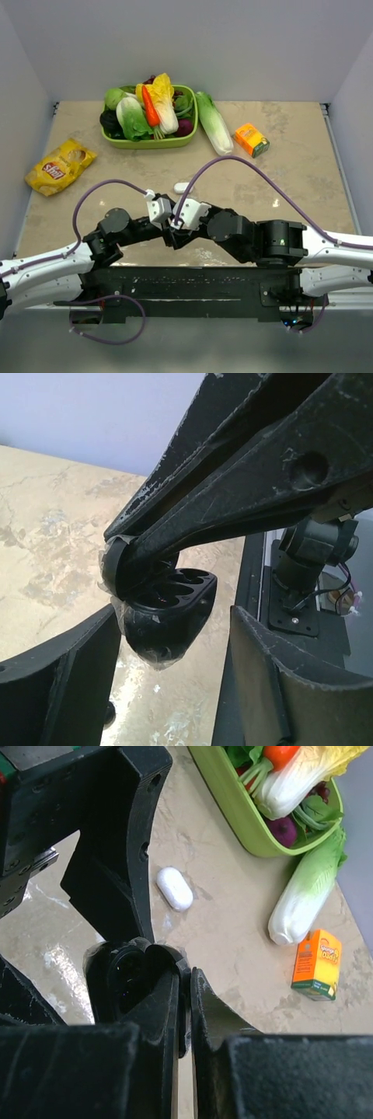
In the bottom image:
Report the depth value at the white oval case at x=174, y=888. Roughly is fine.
It's 44 centimeters away.
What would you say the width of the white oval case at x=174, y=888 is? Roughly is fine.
About 4 centimeters, judging by the image.
